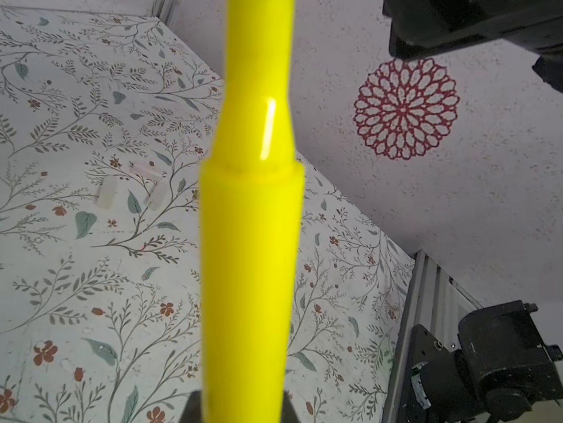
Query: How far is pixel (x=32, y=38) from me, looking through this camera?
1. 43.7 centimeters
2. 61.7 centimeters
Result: 1.
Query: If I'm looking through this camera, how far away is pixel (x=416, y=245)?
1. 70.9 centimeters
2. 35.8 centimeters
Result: 1.
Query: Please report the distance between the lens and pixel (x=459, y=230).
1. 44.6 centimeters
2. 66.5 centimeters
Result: 2.
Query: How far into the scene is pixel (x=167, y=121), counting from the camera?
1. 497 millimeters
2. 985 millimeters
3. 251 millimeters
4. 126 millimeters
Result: 1.
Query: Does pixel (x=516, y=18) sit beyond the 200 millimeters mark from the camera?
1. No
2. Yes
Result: 1.
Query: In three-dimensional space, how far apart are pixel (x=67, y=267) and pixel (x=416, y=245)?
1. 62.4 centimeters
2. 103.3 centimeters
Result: 1.
